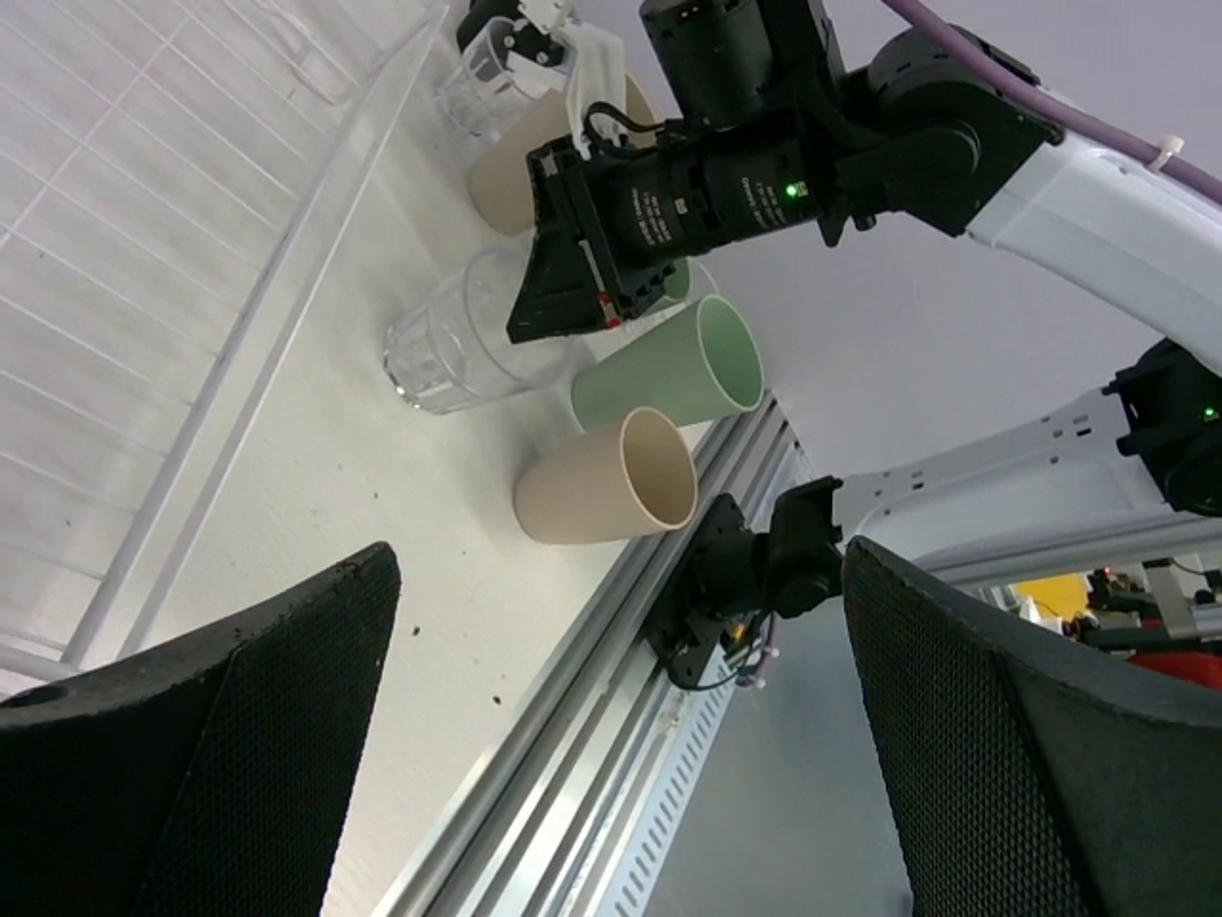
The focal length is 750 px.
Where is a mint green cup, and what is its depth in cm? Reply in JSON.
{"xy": [694, 371], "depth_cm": 50.4}
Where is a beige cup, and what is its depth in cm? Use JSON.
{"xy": [621, 482], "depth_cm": 43.2}
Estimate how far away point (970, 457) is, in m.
0.498
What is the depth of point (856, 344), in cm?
81.7
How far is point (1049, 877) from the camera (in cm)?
7.5
